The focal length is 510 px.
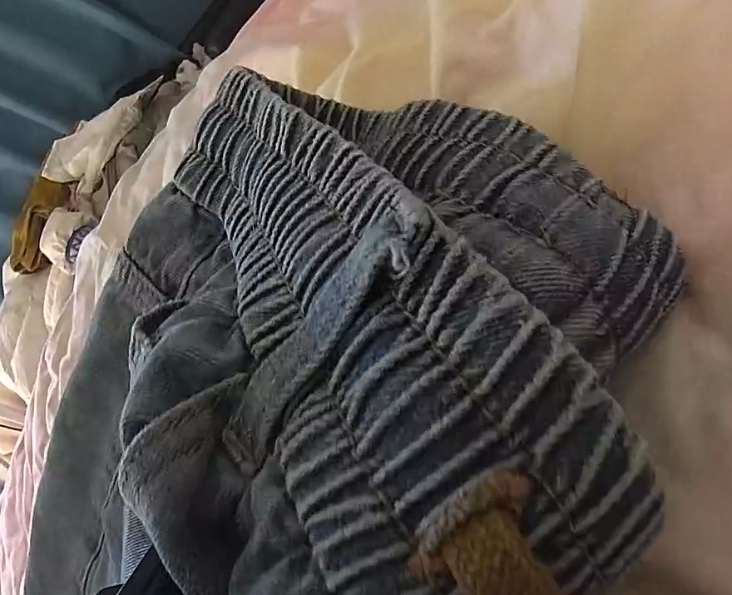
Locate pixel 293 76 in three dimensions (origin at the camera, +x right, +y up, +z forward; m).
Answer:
(-0.040, 0.130, 0.275)

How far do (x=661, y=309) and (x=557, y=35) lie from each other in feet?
0.35

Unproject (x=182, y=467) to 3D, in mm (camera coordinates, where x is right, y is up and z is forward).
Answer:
(-34, -31, 87)

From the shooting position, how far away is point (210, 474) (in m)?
0.09

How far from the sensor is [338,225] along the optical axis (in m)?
0.10

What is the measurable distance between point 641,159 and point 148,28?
1490mm

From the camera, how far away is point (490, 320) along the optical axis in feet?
0.25

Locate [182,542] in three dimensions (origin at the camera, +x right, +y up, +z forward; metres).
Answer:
(-0.034, -0.044, 0.081)

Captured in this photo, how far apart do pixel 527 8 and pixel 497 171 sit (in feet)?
0.36

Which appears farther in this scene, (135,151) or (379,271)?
(135,151)

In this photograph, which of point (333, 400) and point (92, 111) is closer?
point (333, 400)

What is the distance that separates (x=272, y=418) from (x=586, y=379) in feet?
0.17

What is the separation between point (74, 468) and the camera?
0.688ft

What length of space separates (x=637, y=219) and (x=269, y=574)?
102 mm

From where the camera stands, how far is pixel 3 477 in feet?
5.12

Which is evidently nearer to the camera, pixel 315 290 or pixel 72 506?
pixel 315 290

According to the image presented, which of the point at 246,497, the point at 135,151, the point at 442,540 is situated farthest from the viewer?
the point at 135,151

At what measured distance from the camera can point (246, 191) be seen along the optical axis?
137 mm

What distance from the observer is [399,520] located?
0.07m

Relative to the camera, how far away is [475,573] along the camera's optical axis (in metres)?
0.06

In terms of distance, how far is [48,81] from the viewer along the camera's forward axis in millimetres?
1155

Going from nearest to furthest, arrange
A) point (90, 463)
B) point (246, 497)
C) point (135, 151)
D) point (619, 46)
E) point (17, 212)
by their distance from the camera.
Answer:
1. point (246, 497)
2. point (619, 46)
3. point (90, 463)
4. point (135, 151)
5. point (17, 212)
